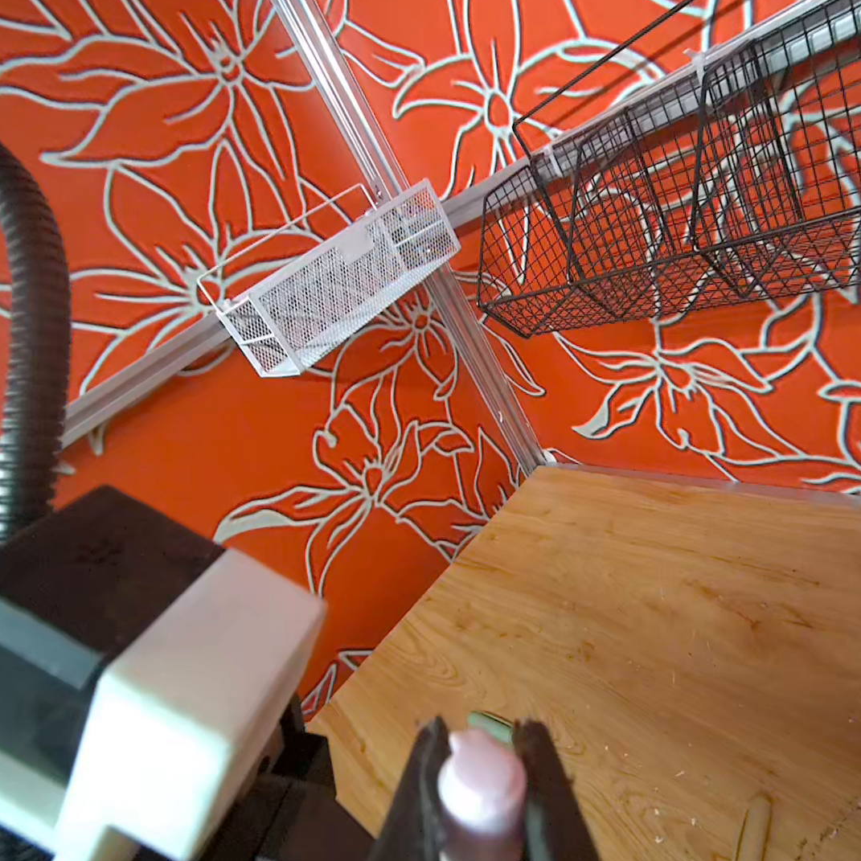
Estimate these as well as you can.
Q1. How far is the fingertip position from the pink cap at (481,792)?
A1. roughly 2.1 cm

